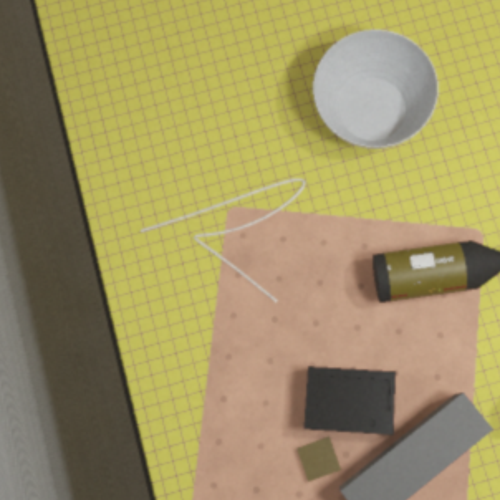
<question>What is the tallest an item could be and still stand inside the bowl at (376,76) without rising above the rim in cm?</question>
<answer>8</answer>
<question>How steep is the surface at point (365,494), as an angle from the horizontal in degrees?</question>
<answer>0</answer>
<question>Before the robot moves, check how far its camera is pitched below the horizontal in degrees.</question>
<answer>77</answer>
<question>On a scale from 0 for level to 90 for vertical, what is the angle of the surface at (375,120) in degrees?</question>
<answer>0</answer>
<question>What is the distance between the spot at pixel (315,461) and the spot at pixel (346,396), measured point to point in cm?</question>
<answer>10</answer>
